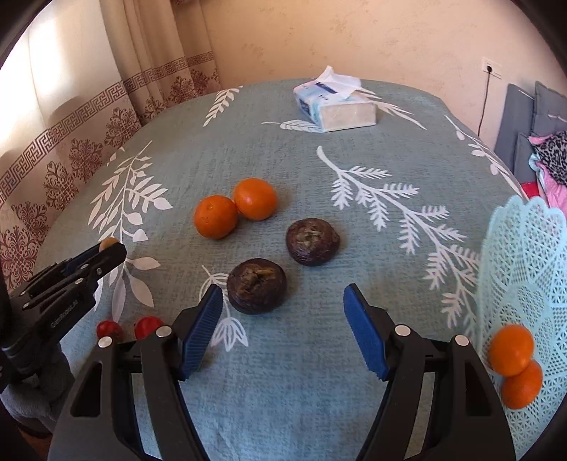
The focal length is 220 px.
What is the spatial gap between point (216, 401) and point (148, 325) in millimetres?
70

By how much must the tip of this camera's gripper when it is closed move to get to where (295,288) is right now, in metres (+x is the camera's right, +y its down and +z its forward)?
(0.010, 0.003, 0.023)

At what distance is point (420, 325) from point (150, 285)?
0.221 meters

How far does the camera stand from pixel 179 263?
0.182 m

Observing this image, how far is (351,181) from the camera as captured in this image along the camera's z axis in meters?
0.211

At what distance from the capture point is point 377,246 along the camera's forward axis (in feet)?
0.531

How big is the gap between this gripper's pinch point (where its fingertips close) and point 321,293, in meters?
0.033

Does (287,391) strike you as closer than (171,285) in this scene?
Yes

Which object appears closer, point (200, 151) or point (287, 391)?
point (287, 391)

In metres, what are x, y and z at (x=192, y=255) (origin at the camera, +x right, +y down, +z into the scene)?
(-0.080, 0.020, 0.185)

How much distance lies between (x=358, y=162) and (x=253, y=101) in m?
0.284

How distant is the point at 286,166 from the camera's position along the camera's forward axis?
24.2 centimetres

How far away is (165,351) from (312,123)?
1.100 feet

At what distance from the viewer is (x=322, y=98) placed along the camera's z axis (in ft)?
0.847

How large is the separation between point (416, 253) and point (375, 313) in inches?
3.78

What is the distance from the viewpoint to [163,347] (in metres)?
0.063

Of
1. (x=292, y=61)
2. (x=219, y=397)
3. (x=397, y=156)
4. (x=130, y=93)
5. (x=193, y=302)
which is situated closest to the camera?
(x=219, y=397)

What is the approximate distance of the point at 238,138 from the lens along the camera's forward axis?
0.305m

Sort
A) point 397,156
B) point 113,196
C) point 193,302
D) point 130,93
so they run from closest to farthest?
point 193,302
point 397,156
point 113,196
point 130,93

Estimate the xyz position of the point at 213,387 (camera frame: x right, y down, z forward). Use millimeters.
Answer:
(-44, 101, 112)

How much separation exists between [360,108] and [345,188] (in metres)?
0.151

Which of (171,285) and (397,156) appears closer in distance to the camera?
(171,285)

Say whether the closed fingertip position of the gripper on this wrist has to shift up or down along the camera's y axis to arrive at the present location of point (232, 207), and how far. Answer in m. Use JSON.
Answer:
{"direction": "up", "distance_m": 0.058}

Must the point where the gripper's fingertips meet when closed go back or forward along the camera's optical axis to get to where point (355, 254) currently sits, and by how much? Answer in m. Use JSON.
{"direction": "forward", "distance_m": 0.032}

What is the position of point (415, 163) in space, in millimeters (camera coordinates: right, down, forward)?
(163, -84, 218)

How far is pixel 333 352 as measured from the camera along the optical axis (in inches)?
4.70

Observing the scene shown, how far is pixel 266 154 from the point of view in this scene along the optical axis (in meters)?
0.263
